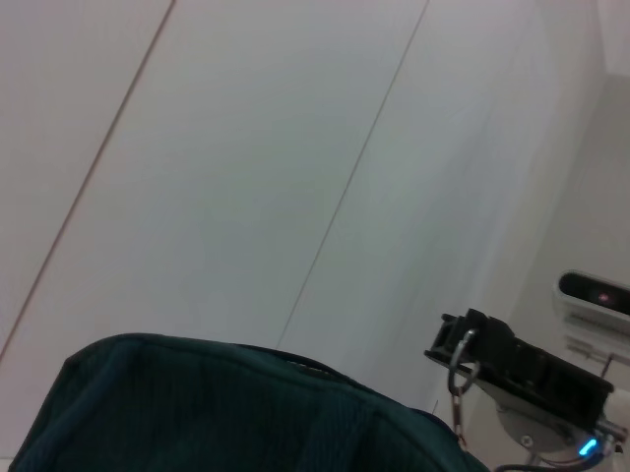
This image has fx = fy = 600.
1. Check which of the surface at (609, 233) and the surface at (179, 45) is farther from the camera.
The surface at (609, 233).
2. If I'm looking through this camera, how far away is the surface at (377, 376)? Round it.
1.05 meters.
3. How far is the surface at (377, 376) located from the surface at (609, 233)? Round it.
0.87 meters.
4. So how far is the surface at (458, 158) from the surface at (258, 251)? Round it.
0.50 meters.
5. what depth is the surface at (159, 90) at
Round it.
0.52 meters.
6. Depth ordering question: the surface at (258, 251) in front of the surface at (211, 88) relative to the camera?
No.
